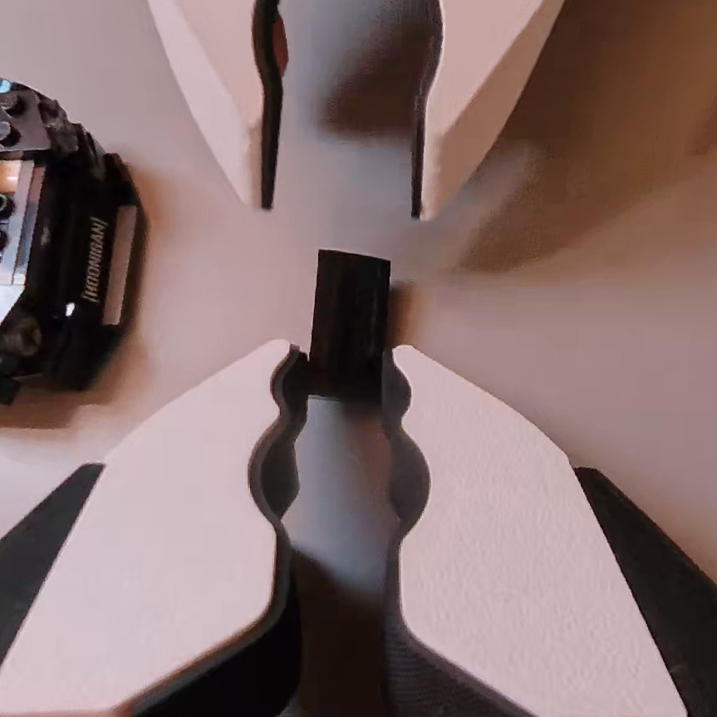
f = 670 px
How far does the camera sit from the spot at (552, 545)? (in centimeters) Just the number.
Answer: 8.1
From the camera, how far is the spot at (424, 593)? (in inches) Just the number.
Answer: 2.9
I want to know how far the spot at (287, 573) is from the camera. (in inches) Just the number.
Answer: 3.0
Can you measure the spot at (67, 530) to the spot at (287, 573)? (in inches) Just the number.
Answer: 1.1
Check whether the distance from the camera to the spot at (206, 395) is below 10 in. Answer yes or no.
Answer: Yes
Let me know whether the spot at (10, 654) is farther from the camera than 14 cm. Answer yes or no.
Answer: No
